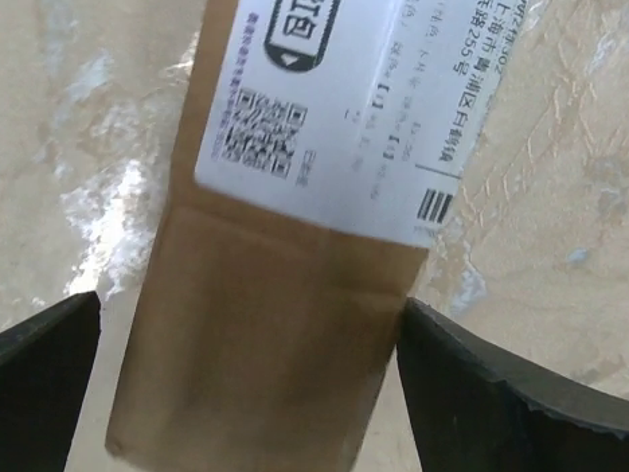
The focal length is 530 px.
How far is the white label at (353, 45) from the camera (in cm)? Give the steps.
Actual span ~ 6.0 cm
Opposite edges: (236, 14), (496, 85)
Span in pixels = sqrt((496 - 236)**2 + (85 - 14)**2) = 270 px
Distance from the camera = focal length * actual span / span in pixels = 530 * 6.0 / 270 = 11.8 cm
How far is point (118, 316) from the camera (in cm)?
21.3
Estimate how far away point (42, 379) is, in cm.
11.0
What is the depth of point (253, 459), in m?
0.13
